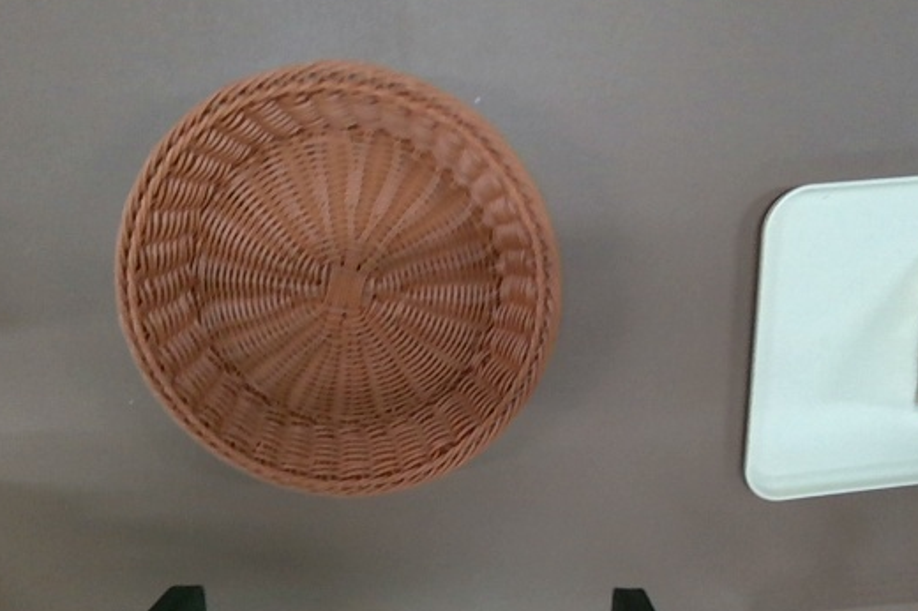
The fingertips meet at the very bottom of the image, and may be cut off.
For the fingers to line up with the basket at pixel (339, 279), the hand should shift 0.076m to the left.
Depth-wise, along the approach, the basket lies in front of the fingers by 0.346m.
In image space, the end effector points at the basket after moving up.
